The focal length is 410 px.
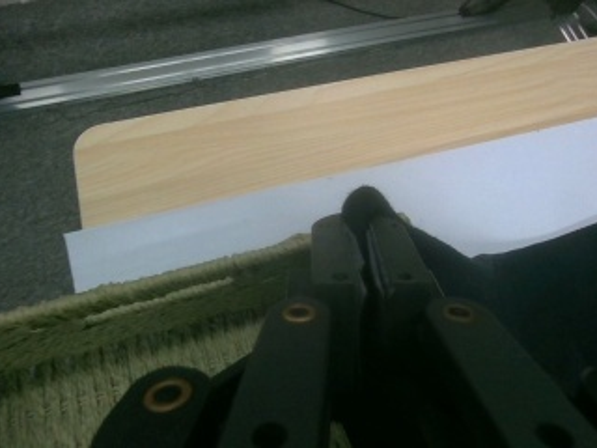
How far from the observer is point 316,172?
0.352 m

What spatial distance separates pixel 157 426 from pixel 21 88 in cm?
130.7

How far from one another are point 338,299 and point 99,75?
1.245 m

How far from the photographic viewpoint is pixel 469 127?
0.380 m

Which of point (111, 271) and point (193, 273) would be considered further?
point (111, 271)

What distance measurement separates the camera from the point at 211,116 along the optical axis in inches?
14.22

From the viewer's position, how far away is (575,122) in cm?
39.3

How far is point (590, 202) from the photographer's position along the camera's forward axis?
339 millimetres

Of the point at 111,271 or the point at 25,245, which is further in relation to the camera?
the point at 25,245

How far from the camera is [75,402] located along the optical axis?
0.256 meters

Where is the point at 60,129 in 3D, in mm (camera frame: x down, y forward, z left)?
(-244, 1065, 614)

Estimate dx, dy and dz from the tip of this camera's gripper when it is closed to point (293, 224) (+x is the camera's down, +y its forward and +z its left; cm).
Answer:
(-0.7, 19.8, 1.7)

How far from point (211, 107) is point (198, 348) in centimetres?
20.9

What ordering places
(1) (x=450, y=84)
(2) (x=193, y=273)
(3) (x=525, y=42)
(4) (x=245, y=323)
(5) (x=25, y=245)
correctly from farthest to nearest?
(3) (x=525, y=42)
(5) (x=25, y=245)
(1) (x=450, y=84)
(4) (x=245, y=323)
(2) (x=193, y=273)

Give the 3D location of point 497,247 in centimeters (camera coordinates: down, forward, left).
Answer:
(1.9, 31.9, -16.0)

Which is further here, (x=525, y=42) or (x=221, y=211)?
(x=525, y=42)

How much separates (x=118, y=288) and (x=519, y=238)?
0.298 metres

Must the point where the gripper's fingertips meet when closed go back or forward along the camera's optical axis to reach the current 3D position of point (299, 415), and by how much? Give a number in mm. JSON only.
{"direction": "back", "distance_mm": 62}

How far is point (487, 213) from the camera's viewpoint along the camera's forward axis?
1.076 feet

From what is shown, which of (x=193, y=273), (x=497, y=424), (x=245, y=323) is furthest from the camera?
(x=245, y=323)

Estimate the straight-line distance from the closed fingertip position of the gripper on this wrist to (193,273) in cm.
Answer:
8.7

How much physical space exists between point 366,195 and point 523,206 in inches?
10.17

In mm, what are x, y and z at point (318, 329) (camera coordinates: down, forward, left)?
(18, 68, -3)

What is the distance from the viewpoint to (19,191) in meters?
1.001

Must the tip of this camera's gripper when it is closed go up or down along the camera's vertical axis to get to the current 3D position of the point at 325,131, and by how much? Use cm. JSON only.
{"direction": "up", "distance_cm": 9.1}

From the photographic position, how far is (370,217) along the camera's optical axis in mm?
120

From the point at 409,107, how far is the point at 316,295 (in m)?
0.343
